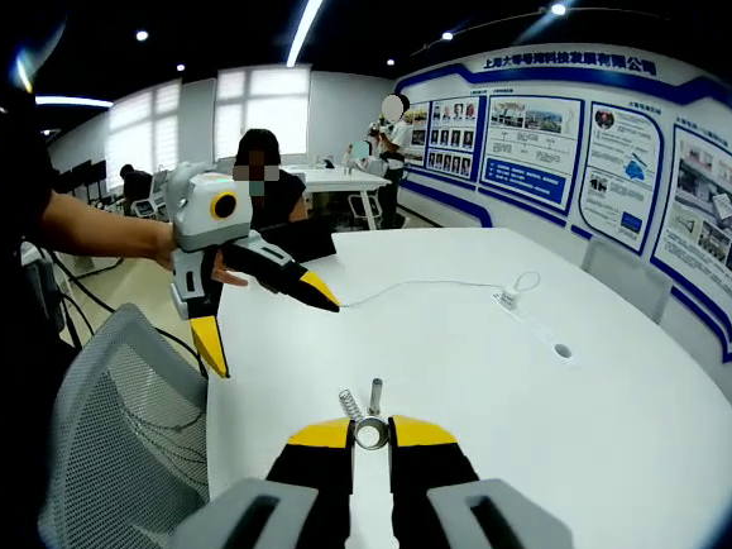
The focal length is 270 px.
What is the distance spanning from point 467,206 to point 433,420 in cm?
307.0

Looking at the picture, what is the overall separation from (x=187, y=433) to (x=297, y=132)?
467.5 cm

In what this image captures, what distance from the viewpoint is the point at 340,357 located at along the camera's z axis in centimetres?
38.2

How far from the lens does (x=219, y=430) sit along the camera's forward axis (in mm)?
245

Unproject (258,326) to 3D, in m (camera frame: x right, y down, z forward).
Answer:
(-0.187, 0.089, 0.430)

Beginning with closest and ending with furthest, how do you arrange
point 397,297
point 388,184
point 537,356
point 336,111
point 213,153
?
point 537,356, point 397,297, point 388,184, point 213,153, point 336,111

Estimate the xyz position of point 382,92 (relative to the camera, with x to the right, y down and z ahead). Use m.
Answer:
(0.270, -3.333, 4.055)

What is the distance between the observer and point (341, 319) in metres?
0.465

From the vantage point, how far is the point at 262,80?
3310 mm

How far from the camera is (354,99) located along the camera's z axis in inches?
156.94

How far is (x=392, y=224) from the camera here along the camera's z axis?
2.761 m

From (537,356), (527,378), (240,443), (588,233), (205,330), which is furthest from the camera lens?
(588,233)

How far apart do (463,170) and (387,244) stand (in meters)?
2.622

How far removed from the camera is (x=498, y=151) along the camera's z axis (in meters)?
2.302

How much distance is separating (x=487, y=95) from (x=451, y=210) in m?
1.569

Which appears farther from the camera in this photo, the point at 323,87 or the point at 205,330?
the point at 323,87

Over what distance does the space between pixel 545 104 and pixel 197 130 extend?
15.469 feet

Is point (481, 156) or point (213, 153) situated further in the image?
point (213, 153)

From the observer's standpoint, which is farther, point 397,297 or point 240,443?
point 397,297

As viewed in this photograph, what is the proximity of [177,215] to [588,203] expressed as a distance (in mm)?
2364

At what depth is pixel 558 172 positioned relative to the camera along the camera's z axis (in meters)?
1.714

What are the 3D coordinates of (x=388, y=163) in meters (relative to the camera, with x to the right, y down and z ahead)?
(0.218, -1.099, 2.478)

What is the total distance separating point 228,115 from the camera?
338.6 cm
